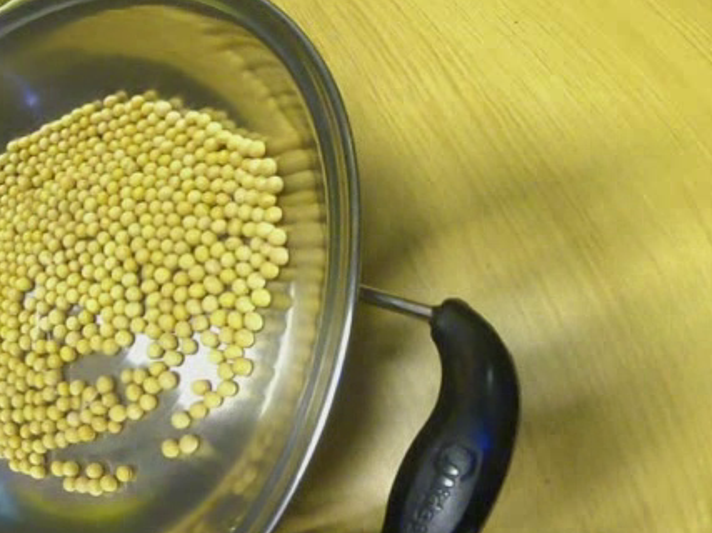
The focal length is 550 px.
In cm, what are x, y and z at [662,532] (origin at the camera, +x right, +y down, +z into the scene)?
(10.6, 9.6, 13.7)

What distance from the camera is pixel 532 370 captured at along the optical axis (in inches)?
6.42

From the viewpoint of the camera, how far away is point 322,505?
0.510 feet

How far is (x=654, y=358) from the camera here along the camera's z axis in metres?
0.16

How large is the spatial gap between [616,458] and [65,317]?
203 millimetres

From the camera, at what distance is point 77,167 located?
199 mm

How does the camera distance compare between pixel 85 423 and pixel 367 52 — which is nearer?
pixel 85 423

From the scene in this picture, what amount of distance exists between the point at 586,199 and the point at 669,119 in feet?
0.21

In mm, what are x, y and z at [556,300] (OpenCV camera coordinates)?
(67, 11, 170)

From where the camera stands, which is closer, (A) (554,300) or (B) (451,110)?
(A) (554,300)

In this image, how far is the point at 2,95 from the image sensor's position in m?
0.20

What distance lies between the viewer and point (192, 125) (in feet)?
0.62

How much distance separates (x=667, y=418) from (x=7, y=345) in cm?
24.9

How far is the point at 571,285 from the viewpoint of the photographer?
17.0 cm

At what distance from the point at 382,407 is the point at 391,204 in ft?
0.27

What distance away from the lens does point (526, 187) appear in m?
0.18

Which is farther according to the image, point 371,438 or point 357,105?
point 357,105
